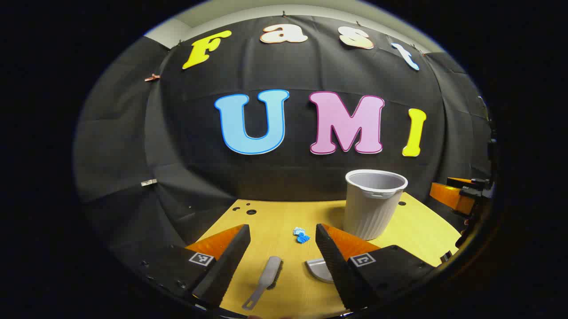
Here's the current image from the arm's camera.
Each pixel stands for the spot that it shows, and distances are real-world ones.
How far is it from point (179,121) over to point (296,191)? 822 mm
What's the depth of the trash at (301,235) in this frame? 464 mm
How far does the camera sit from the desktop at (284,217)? 641 mm
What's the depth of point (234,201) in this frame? 834 mm
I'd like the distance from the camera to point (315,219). 607 mm
